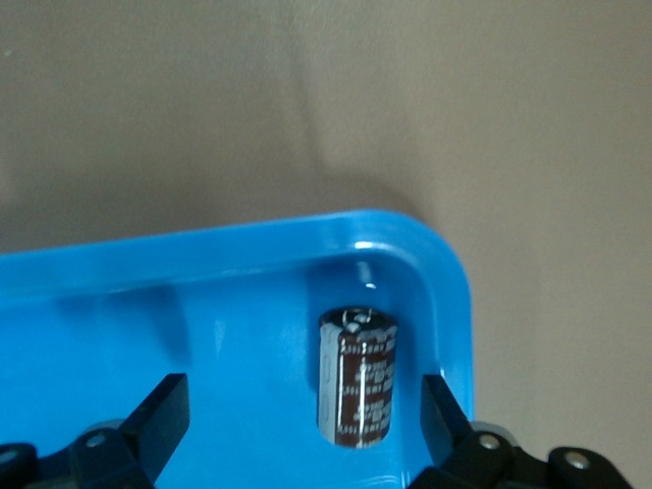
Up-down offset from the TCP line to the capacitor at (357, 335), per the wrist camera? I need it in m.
0.03 m up in the wrist view.
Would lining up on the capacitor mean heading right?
Yes.
